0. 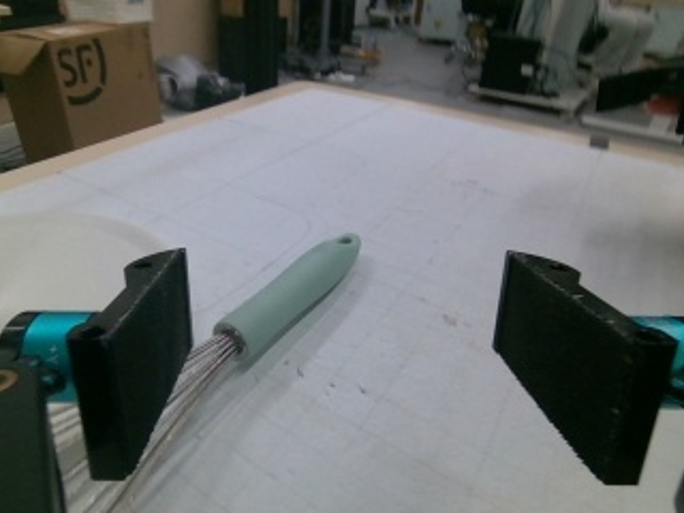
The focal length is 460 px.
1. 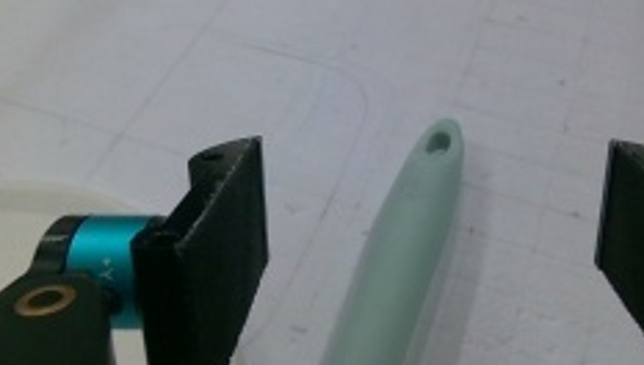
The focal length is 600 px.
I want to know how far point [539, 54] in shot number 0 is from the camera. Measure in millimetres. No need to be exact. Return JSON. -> {"value_mm": 3038}
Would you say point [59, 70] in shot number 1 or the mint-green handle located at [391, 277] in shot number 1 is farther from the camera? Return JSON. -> {"value": "point [59, 70] in shot number 1"}
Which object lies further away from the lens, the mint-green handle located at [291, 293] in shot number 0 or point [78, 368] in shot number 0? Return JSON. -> {"value": "mint-green handle located at [291, 293] in shot number 0"}
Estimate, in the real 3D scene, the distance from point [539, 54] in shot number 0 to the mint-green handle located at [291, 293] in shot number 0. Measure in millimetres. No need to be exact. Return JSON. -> {"value_mm": 3341}
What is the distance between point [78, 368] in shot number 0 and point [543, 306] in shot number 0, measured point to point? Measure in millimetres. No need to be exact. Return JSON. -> {"value_mm": 80}
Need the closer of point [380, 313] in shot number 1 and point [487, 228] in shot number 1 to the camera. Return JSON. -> {"value": "point [380, 313] in shot number 1"}
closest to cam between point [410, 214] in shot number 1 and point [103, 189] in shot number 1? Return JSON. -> {"value": "point [410, 214] in shot number 1"}
